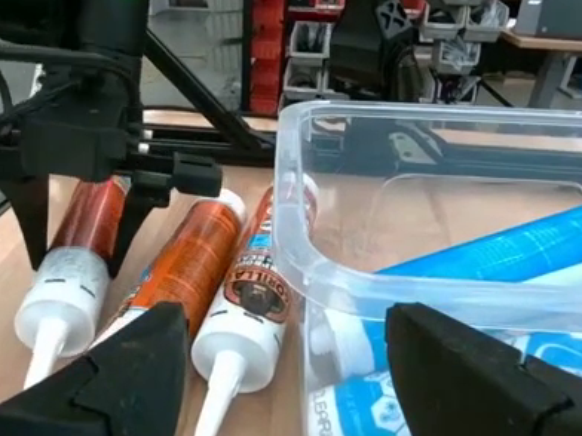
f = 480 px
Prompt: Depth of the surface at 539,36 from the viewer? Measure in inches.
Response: approx. 76.6 in

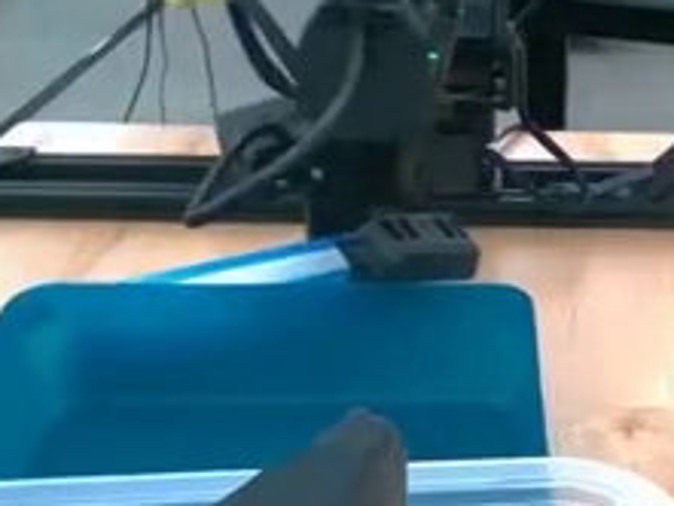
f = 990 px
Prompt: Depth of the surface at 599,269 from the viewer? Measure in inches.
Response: approx. 24.4 in

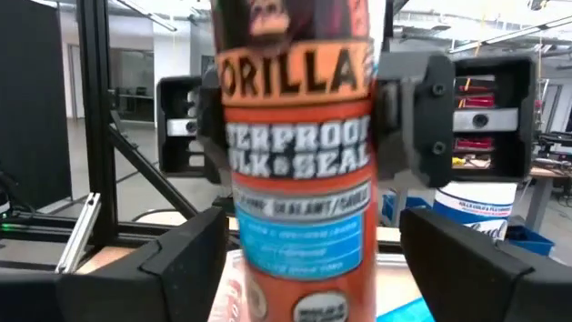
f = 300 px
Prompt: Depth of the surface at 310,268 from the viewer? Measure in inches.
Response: approx. 3.6 in

